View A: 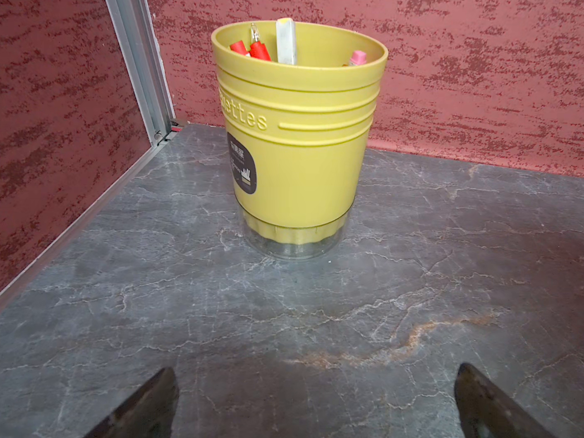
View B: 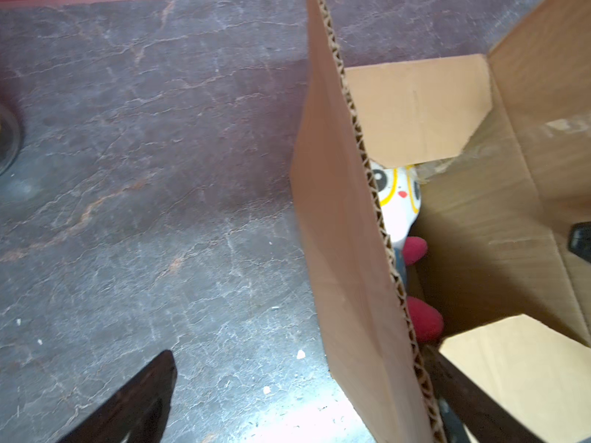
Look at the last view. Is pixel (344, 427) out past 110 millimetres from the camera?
Yes.

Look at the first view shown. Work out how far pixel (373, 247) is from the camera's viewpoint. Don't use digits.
Two hundred seventy-one millimetres.

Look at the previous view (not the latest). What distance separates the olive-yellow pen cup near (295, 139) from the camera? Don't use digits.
One hundred seventy-one millimetres.

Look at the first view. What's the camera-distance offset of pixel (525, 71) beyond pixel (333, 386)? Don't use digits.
One hundred fifty-two millimetres.

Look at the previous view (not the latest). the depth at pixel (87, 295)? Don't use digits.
Two hundred thirty millimetres.

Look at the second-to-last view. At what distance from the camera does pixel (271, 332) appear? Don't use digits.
Two hundred nine millimetres.

